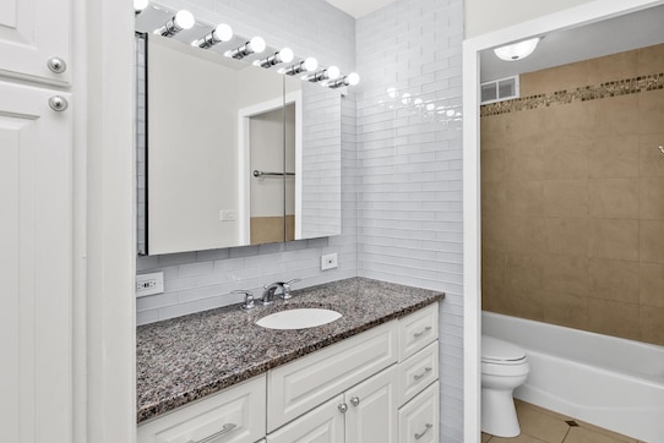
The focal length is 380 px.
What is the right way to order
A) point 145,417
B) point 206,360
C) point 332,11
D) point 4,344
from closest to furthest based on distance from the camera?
point 4,344 → point 145,417 → point 206,360 → point 332,11

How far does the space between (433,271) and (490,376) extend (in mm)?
775

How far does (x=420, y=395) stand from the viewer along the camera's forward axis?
1897 millimetres

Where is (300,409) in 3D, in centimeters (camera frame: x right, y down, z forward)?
(-10, 62, 130)

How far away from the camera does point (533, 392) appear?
2.64m

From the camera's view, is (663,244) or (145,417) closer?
(145,417)

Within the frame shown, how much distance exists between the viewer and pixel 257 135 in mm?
1816

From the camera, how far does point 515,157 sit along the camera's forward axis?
10.6ft

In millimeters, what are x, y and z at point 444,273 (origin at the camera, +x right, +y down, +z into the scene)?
(590, 272, 2034)

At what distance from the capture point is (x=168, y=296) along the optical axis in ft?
5.12

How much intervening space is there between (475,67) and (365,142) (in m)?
0.74

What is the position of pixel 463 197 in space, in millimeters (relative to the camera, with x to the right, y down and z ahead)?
(661, -122, 1923)

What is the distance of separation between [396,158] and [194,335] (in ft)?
4.59

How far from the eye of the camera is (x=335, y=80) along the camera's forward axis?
2.15 m

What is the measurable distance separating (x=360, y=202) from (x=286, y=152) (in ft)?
2.09

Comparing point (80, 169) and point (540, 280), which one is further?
point (540, 280)

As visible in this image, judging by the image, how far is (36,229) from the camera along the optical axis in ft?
2.17

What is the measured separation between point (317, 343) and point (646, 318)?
2584 mm

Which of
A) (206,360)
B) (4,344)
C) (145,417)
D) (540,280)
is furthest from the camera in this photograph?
(540,280)

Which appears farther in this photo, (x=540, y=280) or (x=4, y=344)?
(x=540, y=280)

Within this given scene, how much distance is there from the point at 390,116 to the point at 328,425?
5.23ft

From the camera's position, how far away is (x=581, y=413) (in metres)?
2.43

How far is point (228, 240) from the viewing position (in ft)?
5.61
